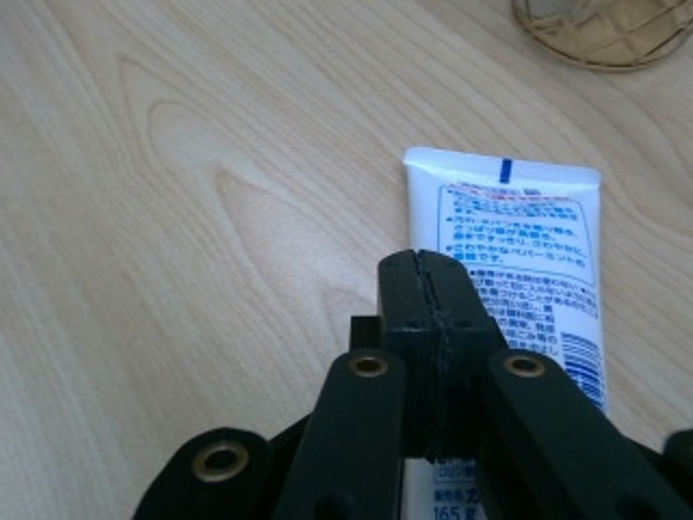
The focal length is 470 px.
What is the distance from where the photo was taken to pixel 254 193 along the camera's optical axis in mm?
155

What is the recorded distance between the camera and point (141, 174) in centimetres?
16.1

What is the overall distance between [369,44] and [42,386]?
15.8cm

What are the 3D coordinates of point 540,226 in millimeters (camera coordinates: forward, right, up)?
(125, 53, 9)

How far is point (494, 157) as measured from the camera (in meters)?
0.157

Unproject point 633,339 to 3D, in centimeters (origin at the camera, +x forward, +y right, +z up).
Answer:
(12.7, 8.1, -2.2)

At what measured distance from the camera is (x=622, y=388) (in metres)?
0.121

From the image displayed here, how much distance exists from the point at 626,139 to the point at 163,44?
17.8 centimetres

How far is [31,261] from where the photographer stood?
0.149 m

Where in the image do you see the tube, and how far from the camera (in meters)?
(522, 250), 0.119 meters

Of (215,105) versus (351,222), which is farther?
(215,105)

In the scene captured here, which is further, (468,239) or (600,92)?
(600,92)

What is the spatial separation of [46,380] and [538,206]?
143 mm

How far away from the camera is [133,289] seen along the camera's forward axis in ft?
0.468

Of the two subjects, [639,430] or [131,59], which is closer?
[639,430]

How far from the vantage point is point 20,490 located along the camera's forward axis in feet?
0.393

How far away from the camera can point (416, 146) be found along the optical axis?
6.32 inches

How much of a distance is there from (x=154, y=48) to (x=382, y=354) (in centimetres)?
17.0
